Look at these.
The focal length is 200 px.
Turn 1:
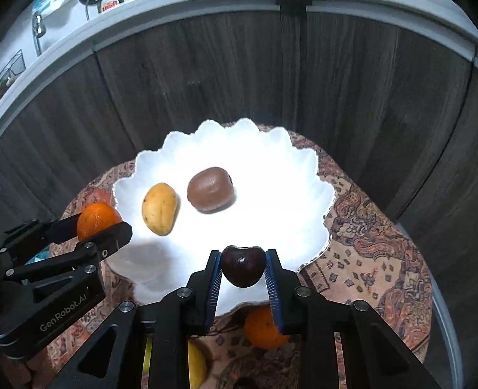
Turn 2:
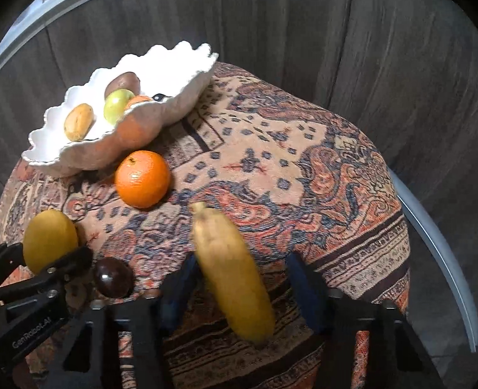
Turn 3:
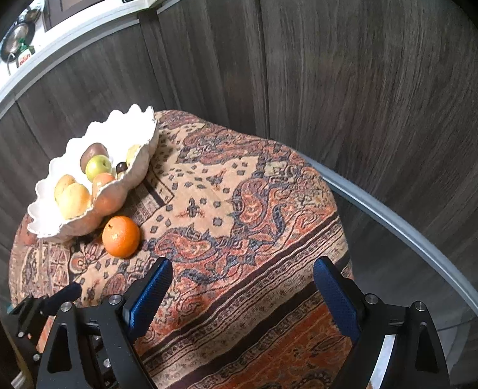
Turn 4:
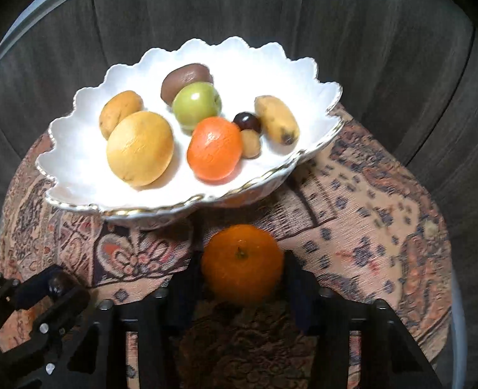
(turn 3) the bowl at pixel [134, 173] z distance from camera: 21 centimetres
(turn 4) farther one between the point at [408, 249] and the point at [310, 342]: The point at [408, 249]
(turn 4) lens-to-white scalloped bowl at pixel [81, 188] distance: 11 centimetres
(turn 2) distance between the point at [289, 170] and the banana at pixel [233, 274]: 10 centimetres
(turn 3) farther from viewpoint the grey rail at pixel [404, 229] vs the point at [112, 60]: The point at [112, 60]
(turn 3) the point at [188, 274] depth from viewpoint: 17 centimetres
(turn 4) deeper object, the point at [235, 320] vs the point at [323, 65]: The point at [323, 65]
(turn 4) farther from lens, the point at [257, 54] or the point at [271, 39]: The point at [271, 39]
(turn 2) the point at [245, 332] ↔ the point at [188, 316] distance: 4 centimetres
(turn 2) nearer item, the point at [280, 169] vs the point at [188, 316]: The point at [188, 316]
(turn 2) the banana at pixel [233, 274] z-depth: 10 centimetres
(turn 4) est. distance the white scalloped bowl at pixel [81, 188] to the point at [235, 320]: 14 centimetres
